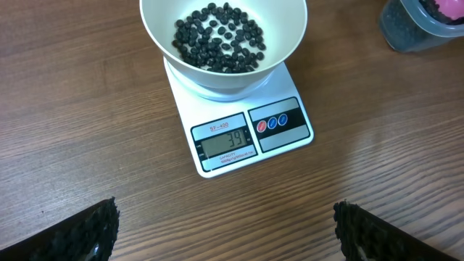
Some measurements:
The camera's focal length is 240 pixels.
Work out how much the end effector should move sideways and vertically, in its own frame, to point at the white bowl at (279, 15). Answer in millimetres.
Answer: 56mm to the right; 73mm up
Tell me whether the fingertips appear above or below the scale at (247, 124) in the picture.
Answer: Below
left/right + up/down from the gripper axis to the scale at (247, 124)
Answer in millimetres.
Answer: 19mm to the right; 46mm down
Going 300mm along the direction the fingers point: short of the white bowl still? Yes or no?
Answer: No
